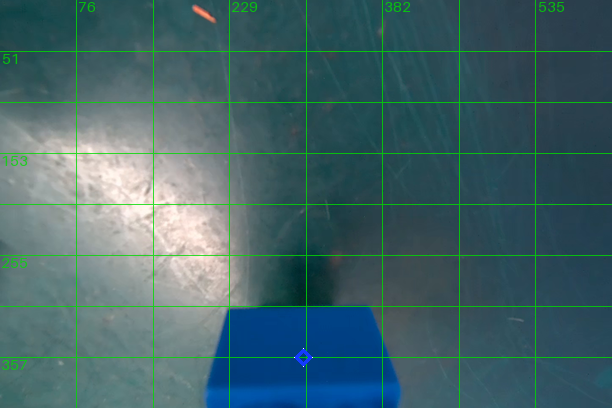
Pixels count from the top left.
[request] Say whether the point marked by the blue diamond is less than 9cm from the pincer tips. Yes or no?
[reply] yes
